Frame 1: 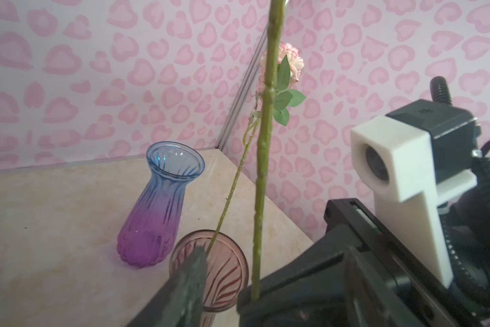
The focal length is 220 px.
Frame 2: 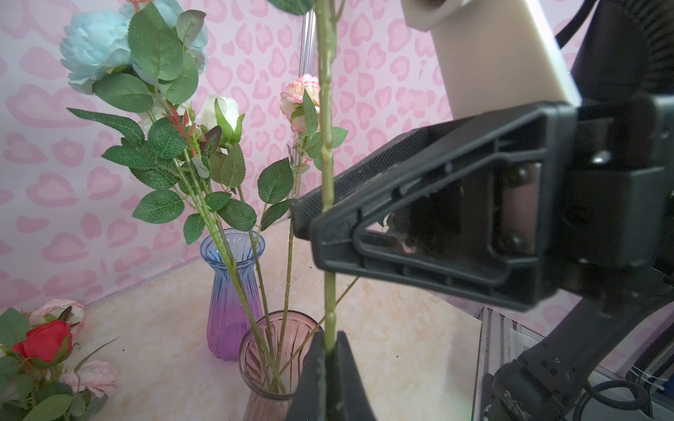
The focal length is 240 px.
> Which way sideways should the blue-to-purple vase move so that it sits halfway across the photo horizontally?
right
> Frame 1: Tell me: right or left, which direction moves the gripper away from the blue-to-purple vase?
right
